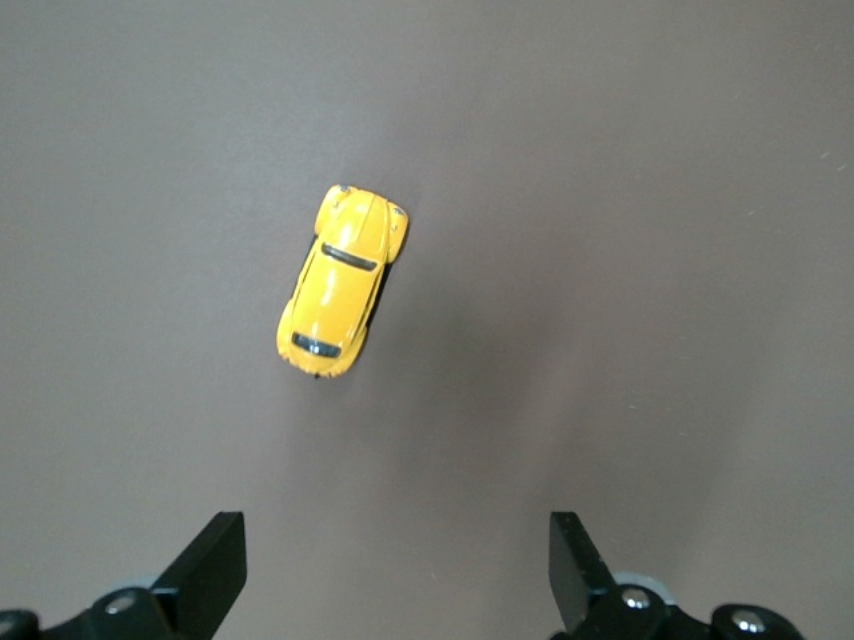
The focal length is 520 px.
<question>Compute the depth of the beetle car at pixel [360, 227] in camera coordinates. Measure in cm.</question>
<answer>27.0 cm</answer>
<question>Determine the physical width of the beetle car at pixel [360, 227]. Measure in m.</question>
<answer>0.042 m</answer>
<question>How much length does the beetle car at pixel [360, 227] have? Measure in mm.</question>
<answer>104 mm</answer>
